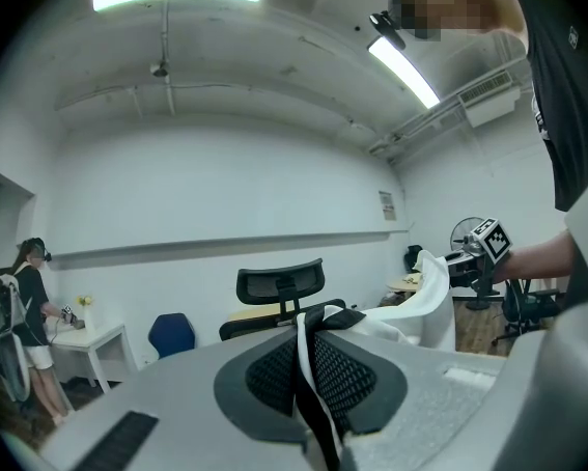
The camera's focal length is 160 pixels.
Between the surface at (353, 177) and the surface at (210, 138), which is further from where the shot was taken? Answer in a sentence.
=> The surface at (353, 177) is further away.
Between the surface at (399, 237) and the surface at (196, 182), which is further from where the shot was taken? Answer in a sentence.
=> The surface at (399, 237) is further away.
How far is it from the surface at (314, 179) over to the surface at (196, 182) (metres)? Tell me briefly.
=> Straight line: 1.41 metres.
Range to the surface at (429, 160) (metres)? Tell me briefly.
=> Depth: 2.27 metres.
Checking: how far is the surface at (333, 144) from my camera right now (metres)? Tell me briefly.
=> Roughly 2.34 metres from the viewpoint.
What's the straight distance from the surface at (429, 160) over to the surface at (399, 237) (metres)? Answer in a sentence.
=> It's about 1.67 metres.
